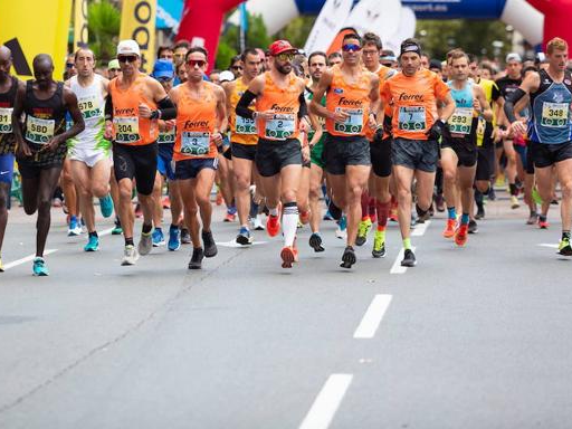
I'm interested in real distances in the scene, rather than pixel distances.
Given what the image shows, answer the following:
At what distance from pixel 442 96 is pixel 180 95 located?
2.32 meters

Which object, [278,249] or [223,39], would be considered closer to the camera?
[278,249]

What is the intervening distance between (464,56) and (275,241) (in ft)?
8.79

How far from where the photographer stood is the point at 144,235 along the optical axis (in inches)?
556

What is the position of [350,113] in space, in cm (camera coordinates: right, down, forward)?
(55, -86, 1356)

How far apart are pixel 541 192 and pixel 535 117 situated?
921 mm

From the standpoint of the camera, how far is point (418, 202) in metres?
14.8

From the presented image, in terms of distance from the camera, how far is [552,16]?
31006 mm

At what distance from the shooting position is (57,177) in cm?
1342

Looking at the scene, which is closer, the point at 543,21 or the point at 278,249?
the point at 278,249

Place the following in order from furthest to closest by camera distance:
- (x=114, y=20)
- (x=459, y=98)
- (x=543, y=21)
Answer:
(x=114, y=20)
(x=543, y=21)
(x=459, y=98)

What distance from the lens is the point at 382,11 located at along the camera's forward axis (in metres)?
25.8

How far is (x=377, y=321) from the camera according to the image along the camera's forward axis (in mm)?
10136

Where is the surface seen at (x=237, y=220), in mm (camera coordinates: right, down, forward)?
(-595, 75, 19521)

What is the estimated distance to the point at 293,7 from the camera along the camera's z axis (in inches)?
1426

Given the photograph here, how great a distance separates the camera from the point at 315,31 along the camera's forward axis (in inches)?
993

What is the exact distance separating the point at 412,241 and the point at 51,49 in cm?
701

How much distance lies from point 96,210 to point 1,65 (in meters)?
9.16

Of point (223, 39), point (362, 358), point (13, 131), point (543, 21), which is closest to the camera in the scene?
point (362, 358)

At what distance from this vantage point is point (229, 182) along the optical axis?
1872 cm

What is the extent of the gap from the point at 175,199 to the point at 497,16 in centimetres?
2257

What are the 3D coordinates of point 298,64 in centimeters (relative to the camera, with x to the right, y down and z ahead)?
(14, -166, 1758)

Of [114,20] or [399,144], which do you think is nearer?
[399,144]
